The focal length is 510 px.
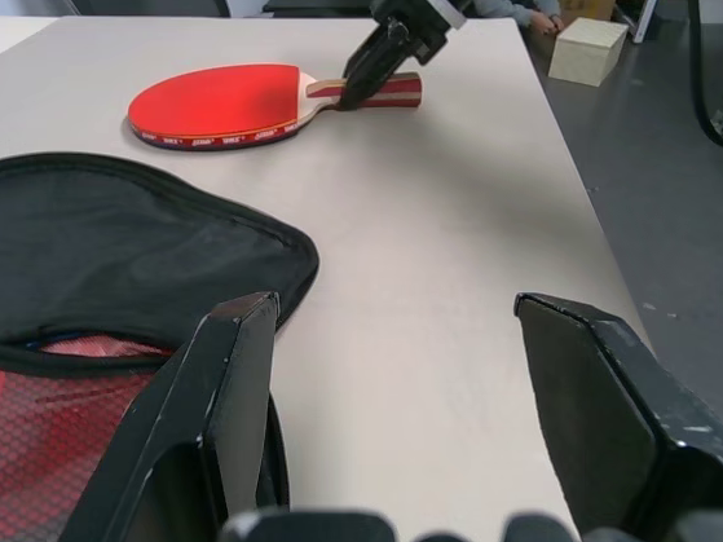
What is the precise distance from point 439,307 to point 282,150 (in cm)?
19.6

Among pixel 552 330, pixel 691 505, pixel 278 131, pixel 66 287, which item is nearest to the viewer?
pixel 691 505

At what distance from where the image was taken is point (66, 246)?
1.010 ft

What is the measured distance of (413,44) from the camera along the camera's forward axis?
38.6 cm

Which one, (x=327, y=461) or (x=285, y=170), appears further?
(x=285, y=170)

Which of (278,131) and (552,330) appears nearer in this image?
(552,330)

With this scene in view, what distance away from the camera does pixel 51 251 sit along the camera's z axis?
0.304 m

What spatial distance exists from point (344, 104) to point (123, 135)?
7.46 inches

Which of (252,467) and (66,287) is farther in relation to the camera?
(66,287)

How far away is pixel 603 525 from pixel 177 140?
39.6 centimetres

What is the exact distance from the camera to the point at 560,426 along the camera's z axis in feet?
0.277

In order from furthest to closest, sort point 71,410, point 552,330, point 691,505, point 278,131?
point 278,131, point 71,410, point 552,330, point 691,505

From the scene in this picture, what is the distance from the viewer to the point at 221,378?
2.61 inches

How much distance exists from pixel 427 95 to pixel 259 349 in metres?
0.425

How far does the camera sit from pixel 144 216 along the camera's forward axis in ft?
1.082

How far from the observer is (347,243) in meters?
0.314

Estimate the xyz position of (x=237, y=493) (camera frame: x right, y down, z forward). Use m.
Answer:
(-0.017, 0.030, 0.068)

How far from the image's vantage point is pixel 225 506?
0.064m

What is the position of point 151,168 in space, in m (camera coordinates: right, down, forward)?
(-0.147, -0.072, 0.354)

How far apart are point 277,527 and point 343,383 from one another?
18.6 centimetres

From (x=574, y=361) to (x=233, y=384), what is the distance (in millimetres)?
52

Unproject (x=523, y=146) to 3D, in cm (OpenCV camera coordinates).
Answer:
(12.4, -9.5, 39.1)

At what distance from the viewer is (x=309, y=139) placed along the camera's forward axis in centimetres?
41.1
